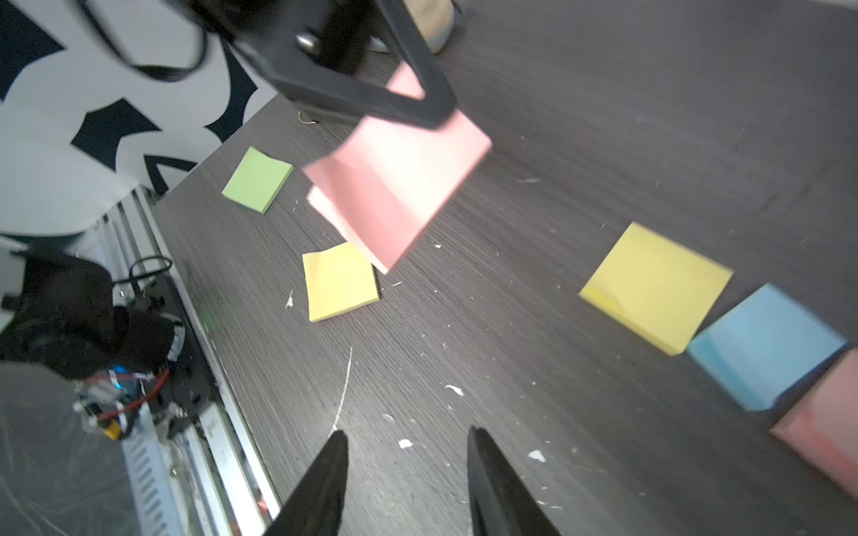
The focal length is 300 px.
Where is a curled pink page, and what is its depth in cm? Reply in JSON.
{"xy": [394, 173], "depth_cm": 13.7}
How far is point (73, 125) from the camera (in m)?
0.428
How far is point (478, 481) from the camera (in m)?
0.083
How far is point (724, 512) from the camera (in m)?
0.192
